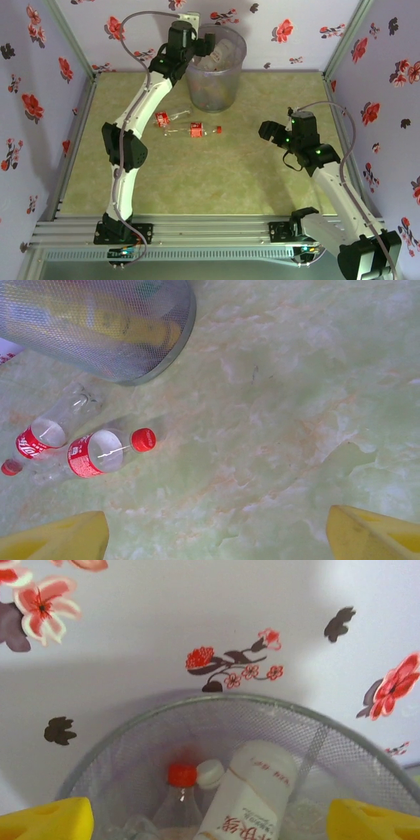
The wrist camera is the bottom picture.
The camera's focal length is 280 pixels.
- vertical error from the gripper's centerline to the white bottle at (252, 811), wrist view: Down by 111 millimetres
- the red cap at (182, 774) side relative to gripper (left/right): Left
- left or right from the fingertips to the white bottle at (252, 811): Right
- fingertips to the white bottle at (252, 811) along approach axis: 88 millimetres
